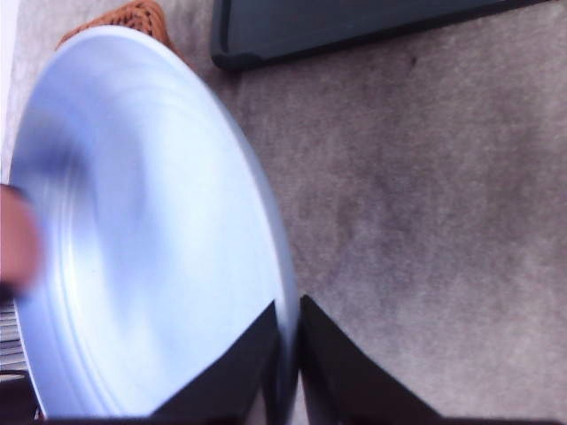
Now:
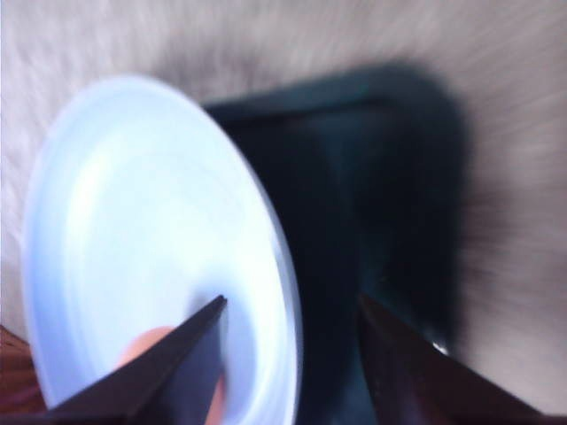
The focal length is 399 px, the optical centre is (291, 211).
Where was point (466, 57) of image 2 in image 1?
out of view
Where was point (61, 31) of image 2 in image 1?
out of view
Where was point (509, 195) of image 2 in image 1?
out of view
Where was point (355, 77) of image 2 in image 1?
out of view
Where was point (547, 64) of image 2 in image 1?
out of view
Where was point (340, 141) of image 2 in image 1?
out of view
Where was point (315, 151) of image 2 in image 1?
out of view
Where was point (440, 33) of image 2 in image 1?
out of view
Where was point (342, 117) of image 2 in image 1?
out of view
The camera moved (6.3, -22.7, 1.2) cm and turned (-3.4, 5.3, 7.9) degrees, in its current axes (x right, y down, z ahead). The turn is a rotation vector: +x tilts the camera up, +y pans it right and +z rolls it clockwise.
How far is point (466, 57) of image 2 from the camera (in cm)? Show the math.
Same point in image 1: out of view, so can't triangulate
Estimated depth ≈ 11.4 cm
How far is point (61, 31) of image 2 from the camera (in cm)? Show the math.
Same point in image 1: out of view, so can't triangulate
Estimated depth ≈ 25.1 cm
